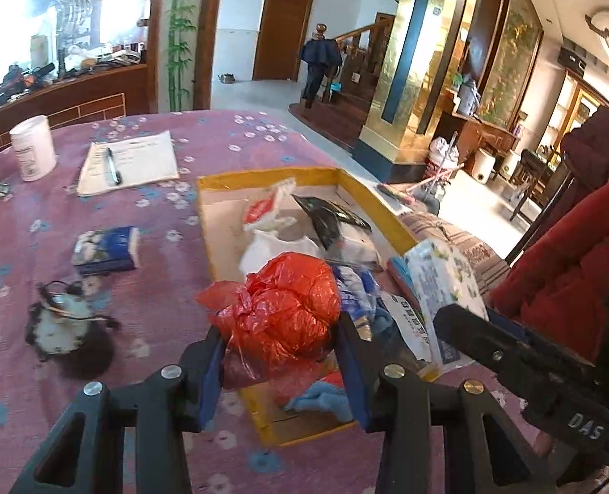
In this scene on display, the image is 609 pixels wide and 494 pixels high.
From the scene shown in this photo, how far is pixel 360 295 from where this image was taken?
22.7cm

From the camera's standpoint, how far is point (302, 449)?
0.17 metres

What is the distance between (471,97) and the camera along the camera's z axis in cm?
185.3

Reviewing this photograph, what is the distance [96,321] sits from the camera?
6.05 inches

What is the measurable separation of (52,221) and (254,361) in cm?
38.5

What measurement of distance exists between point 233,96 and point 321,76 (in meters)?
1.27

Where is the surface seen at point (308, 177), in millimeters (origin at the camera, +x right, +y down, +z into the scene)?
(8, -105, 406)

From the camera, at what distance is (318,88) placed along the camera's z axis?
288.3 centimetres

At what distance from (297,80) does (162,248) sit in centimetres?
532.4

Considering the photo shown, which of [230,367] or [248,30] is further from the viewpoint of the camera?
[248,30]

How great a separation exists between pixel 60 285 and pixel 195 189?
9.34 inches

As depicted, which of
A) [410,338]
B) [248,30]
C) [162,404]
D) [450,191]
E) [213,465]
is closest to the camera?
[162,404]

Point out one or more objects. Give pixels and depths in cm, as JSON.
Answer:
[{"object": "crumpled red plastic bag", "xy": [284, 303], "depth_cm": 10.0}, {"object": "blue cloth", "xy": [320, 396], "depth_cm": 16.2}, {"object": "single yellow-rimmed tray", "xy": [266, 178], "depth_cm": 37.2}, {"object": "table", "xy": [61, 222], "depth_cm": 26.7}]

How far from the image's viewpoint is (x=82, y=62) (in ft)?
2.15

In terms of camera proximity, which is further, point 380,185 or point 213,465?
point 380,185

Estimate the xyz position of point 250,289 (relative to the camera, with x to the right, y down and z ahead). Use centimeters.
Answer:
(-2.1, 1.7, 10.8)

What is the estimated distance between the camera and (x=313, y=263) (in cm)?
11.7

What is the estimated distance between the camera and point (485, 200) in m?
2.64
